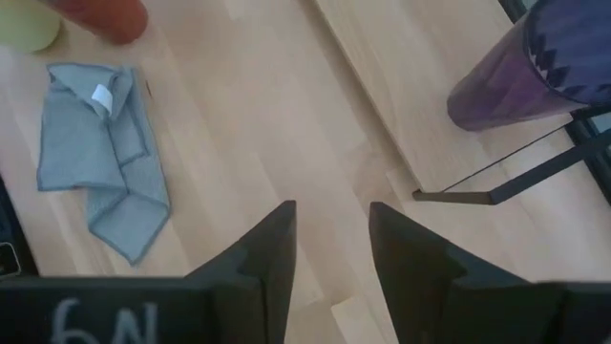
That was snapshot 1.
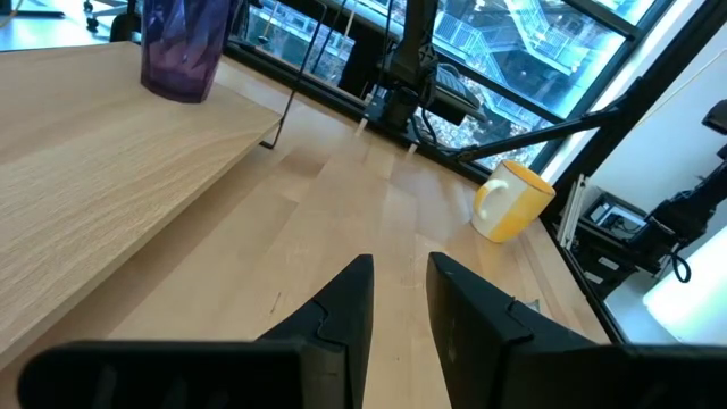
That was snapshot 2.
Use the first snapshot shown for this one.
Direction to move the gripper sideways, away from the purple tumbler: left.
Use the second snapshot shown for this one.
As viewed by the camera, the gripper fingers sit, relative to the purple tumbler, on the right.
